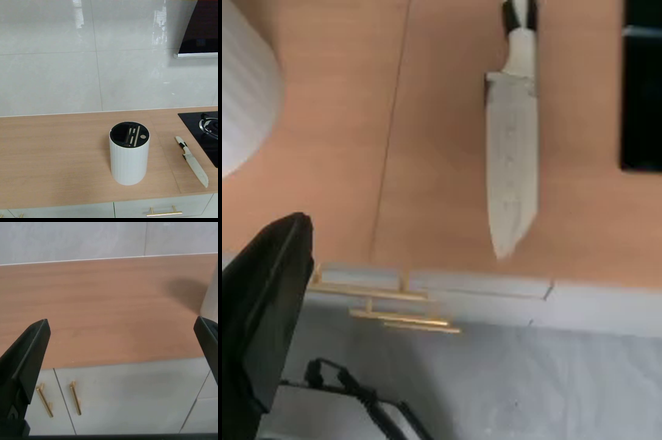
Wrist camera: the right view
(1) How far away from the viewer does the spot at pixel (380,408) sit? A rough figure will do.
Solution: 103 centimetres
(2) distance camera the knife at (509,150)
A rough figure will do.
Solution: 42 centimetres
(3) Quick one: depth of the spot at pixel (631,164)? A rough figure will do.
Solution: 41 centimetres
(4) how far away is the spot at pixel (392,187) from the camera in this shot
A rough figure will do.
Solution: 43 centimetres
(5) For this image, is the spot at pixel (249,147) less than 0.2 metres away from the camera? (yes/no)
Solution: no
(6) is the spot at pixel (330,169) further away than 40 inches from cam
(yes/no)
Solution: no
